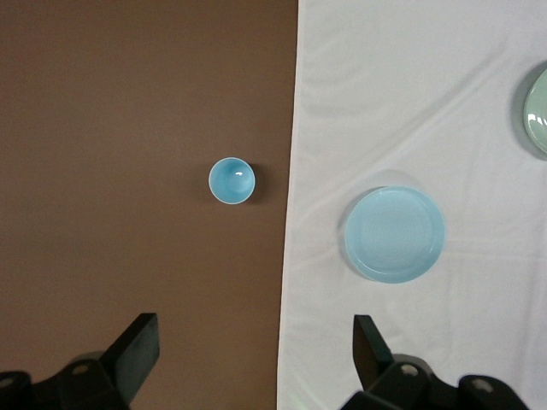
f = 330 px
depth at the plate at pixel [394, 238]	62.2 cm.
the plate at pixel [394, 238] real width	18.4 cm.
